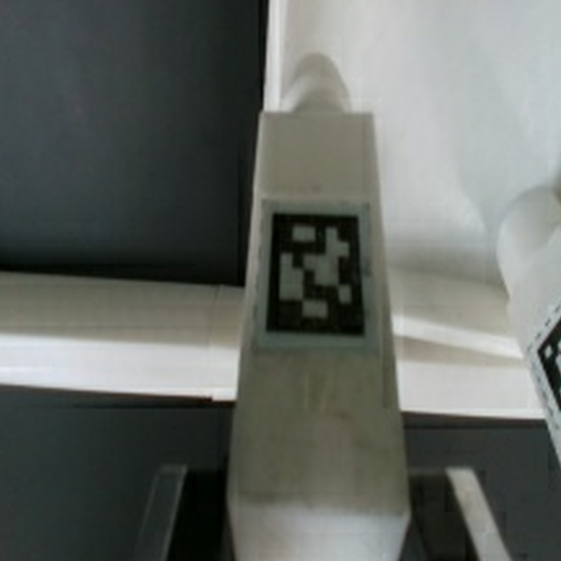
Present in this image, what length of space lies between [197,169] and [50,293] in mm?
92

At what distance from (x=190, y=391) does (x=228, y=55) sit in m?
0.100

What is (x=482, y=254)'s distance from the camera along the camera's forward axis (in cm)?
21.6

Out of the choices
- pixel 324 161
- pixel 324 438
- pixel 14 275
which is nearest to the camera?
pixel 324 438

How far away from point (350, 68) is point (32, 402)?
0.762 ft

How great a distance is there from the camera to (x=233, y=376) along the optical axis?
215mm

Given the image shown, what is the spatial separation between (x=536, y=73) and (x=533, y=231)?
0.040m

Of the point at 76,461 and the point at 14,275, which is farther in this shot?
the point at 76,461

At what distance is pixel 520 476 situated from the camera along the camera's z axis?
284 mm

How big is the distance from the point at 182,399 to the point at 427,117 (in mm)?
175

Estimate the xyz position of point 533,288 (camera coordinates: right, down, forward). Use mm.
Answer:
(112, 2, 180)

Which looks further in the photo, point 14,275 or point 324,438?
point 14,275

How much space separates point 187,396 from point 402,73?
16.9 cm

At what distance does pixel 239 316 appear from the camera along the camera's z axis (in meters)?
0.221

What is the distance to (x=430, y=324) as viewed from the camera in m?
0.202

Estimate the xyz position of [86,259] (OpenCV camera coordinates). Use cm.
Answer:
(-10.8, -0.6, 22.9)

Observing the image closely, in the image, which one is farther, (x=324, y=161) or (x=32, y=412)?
(x=32, y=412)

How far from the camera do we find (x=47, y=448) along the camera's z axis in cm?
28.3

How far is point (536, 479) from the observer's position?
28.4cm

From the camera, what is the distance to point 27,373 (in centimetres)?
21.6

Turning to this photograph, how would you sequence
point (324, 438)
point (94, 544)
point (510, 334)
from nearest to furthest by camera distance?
point (324, 438), point (510, 334), point (94, 544)

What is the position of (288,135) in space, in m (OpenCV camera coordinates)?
(0.002, -0.019, 0.097)

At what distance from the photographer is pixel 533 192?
202 millimetres
